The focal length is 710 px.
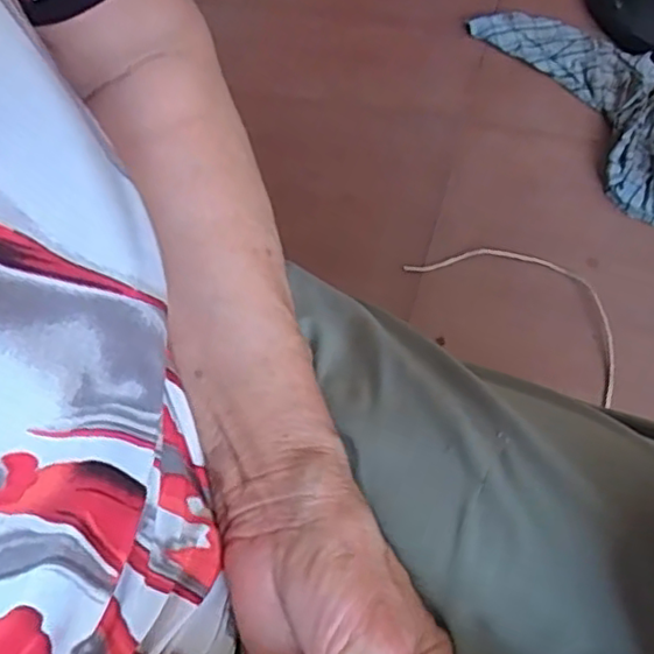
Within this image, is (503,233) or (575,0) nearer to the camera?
(503,233)

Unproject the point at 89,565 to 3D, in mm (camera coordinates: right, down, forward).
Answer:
(-75, 77, 241)

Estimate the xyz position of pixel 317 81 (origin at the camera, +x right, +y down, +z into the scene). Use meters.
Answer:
(-0.011, -0.360, 1.043)

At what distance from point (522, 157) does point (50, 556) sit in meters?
0.818

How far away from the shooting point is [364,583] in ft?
0.835

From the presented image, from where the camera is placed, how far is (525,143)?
0.923 metres

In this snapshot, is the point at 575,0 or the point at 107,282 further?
the point at 575,0

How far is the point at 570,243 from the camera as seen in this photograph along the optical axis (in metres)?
0.839

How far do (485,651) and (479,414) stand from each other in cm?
9.2

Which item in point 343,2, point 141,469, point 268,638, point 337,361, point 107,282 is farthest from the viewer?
point 343,2

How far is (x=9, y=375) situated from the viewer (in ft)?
0.618

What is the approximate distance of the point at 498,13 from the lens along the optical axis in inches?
38.69

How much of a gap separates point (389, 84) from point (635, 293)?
0.465 meters

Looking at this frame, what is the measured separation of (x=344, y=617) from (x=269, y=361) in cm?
9.9

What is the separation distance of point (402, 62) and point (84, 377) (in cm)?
91.7

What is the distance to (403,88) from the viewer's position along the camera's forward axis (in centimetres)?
100.8

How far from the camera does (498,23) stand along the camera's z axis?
98.3cm

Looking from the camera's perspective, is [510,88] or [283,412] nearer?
[283,412]

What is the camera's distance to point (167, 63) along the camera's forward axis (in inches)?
11.60

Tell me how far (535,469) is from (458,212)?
2.109ft

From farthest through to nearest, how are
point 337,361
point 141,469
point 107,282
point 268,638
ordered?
1. point 337,361
2. point 268,638
3. point 141,469
4. point 107,282

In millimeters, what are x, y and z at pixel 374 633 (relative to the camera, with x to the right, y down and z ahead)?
(17, 107, 248)

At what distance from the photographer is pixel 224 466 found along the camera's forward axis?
288 millimetres
